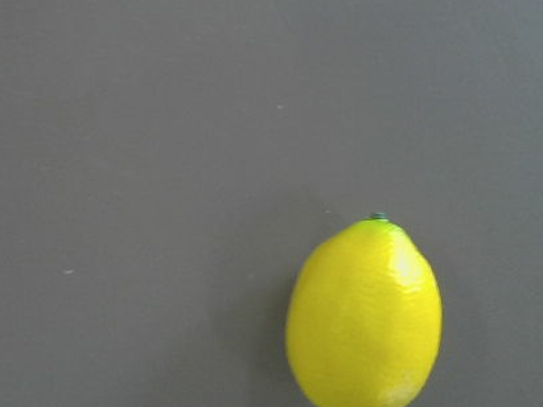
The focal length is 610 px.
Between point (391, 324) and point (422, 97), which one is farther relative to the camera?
point (422, 97)

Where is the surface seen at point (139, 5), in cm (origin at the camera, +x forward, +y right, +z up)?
(28.2, -6.2, 9.3)

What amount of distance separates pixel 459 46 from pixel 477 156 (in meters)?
0.056

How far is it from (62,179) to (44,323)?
0.068 metres

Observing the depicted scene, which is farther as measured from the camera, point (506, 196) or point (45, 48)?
point (506, 196)

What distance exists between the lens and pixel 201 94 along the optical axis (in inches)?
11.44

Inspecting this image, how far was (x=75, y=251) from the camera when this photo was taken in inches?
11.16

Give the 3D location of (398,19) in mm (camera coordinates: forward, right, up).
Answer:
(307, 63, 92)

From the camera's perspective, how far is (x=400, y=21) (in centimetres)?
30.8

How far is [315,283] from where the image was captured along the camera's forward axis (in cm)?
27.3

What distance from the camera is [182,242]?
0.294 meters

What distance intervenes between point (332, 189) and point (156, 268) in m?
0.094

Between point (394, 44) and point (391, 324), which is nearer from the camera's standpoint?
point (391, 324)

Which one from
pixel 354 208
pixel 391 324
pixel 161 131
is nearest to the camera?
pixel 391 324

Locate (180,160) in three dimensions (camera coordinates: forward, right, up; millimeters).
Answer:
(291, -44, 20)

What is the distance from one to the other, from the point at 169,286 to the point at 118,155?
0.220 feet

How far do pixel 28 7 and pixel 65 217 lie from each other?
9.9 cm

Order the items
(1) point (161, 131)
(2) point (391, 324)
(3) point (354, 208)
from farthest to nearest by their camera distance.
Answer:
(3) point (354, 208) → (1) point (161, 131) → (2) point (391, 324)

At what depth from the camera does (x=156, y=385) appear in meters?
0.294

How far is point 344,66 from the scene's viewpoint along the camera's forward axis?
0.303 metres

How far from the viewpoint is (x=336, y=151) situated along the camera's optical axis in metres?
0.306

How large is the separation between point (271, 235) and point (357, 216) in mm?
44

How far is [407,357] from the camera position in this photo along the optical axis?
26.3 centimetres
